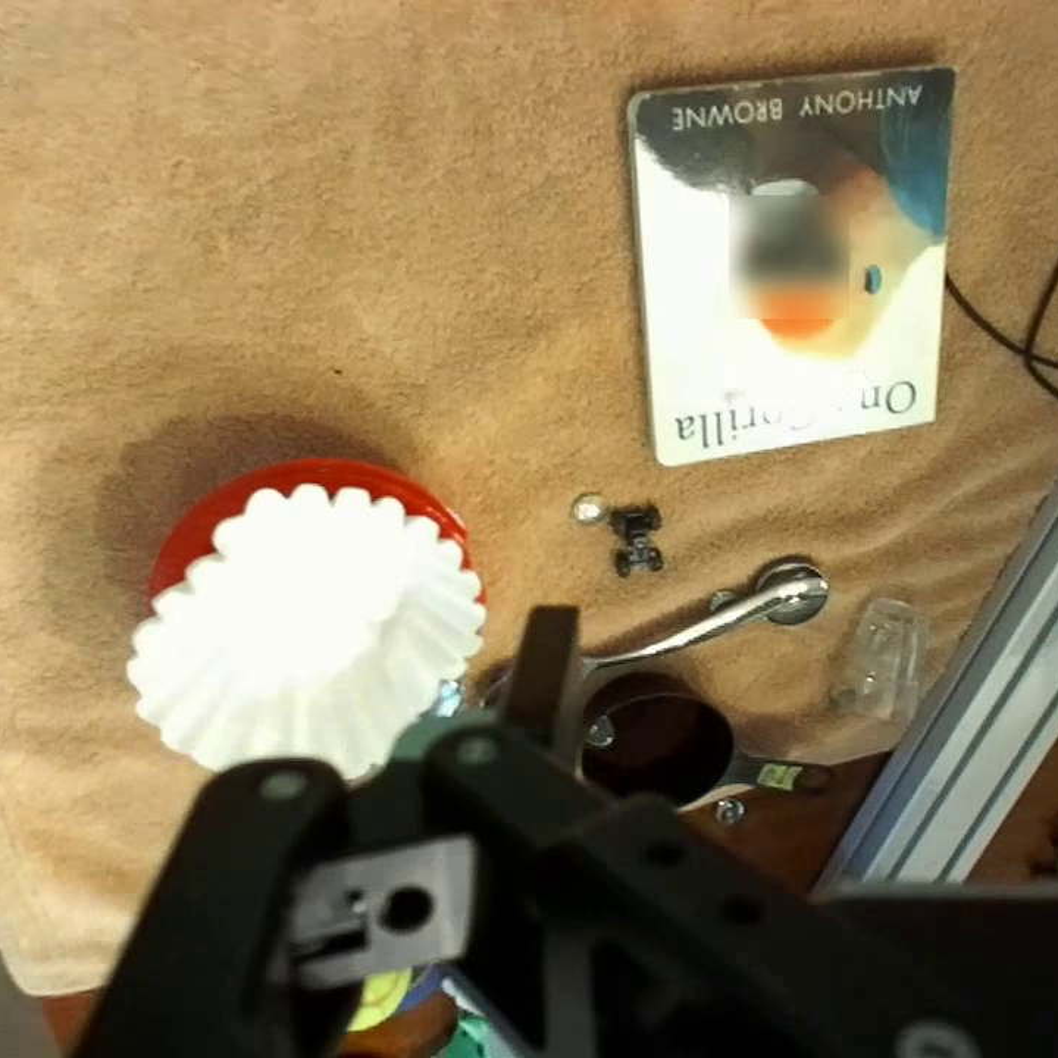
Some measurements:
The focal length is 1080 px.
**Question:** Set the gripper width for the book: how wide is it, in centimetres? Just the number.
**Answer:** 15.9

